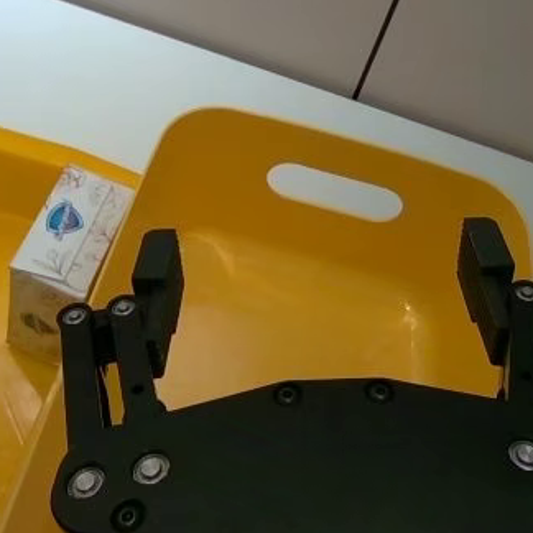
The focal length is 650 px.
**I'd like to know the width of the beige carton @ (71, 255). Report lengths in m. Leave out the unit.**
0.034

**Depth to the beige carton @ (71, 255), please. Report lengths in m. Leave out the unit.**
0.279

